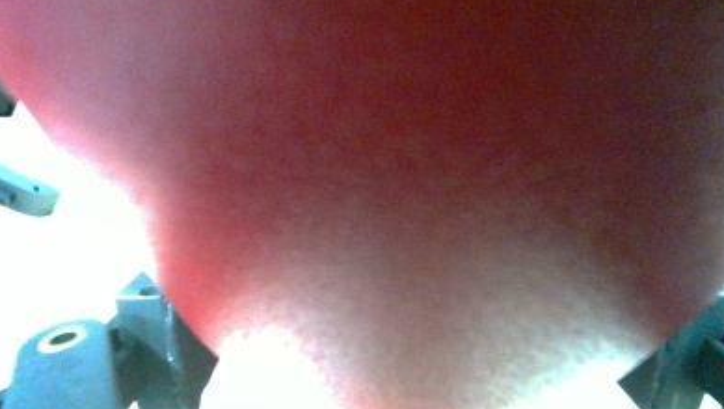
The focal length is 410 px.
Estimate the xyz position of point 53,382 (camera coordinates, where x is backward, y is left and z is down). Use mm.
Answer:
(-56, 43, 25)

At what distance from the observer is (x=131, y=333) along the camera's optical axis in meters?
0.070

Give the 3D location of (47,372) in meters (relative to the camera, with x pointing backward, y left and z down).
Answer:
(-0.058, 0.045, 0.024)

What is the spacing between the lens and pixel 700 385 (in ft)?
0.236

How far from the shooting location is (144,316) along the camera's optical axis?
6.9 cm

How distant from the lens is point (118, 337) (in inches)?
2.77

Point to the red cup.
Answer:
(414, 166)

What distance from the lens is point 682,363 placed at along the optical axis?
2.74 inches

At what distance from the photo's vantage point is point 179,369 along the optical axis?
2.84 inches

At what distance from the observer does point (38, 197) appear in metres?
0.224

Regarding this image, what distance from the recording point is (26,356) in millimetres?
61
